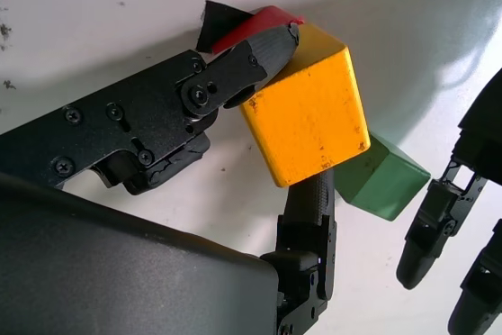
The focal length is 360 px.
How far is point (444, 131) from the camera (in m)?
0.285
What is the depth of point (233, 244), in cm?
29.9
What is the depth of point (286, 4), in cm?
20.8
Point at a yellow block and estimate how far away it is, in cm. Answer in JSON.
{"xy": [304, 97], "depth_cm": 12.8}
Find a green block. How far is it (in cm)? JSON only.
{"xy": [380, 180], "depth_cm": 23.8}
